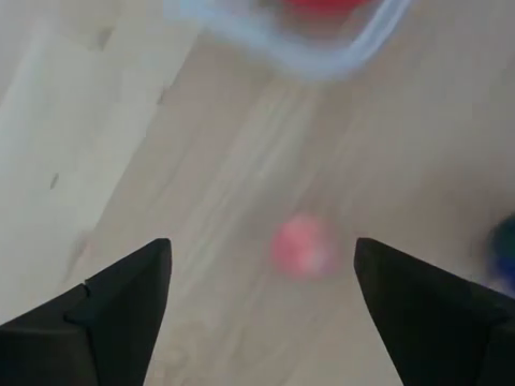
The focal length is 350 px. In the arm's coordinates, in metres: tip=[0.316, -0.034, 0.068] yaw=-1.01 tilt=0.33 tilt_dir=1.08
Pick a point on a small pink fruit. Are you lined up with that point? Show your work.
Small pink fruit: at (303, 247)
Spot straight below the gripper: (279, 223)
Error right in the picture ≈ 0.013 m
Error up in the picture ≈ -0.012 m
Picture right, in the arm's axes = (cos(yaw), sin(yaw)) = (cos(-1.01), sin(-1.01)) = (0.532, -0.847)
Picture up, in the arm's axes = (-sin(yaw), cos(yaw)) = (0.847, 0.532)
Move = error right × picture right + error up × picture up = 0.013 × (0.532, -0.847) + (-0.012) × (0.847, 0.532) = (-0.003, -0.017) m
Target = tip + move = (0.316, -0.034) + (-0.003, -0.017) = (0.313, -0.051) m
Distance to move = √((-0.003)² + (-0.017)²) = 0.017 m
Lined up (within 0.02 m)? 0.017 < 0.02, so yes
